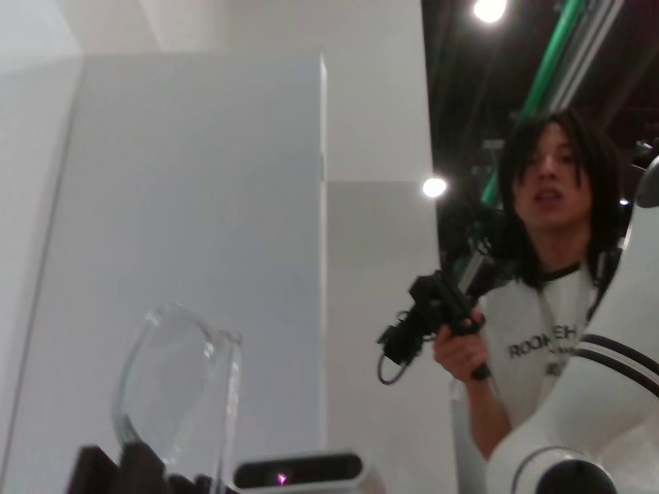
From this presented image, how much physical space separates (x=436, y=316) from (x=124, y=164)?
51.2cm

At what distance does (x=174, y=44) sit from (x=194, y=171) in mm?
908

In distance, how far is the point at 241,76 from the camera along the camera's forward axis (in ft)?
3.22

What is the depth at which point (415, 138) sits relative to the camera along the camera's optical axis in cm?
216.7

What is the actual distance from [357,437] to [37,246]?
3.760 feet

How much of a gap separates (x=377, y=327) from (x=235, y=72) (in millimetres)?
1071

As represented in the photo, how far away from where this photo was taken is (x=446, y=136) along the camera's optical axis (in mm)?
4939

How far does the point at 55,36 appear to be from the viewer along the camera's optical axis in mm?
914

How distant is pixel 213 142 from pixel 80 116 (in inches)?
8.26

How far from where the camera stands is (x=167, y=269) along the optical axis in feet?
2.80

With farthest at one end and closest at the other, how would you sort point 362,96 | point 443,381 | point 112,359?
point 362,96
point 443,381
point 112,359

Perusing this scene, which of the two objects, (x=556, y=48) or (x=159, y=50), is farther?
(x=556, y=48)

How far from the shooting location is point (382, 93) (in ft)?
7.41

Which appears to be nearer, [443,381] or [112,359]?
[112,359]

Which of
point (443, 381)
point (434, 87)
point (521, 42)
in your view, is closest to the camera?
point (443, 381)

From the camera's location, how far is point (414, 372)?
70.90 inches

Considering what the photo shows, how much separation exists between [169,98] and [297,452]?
0.56 metres

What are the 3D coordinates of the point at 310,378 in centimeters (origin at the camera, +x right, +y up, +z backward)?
(-1.6, -16.1, -78.6)

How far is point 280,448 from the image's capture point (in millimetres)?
752

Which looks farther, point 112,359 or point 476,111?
point 476,111

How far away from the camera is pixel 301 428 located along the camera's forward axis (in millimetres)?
762

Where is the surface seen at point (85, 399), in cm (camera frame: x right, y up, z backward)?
(-29.4, -18.6, -78.5)

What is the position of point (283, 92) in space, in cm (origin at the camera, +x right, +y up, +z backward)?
(-6.1, 24.4, -96.8)
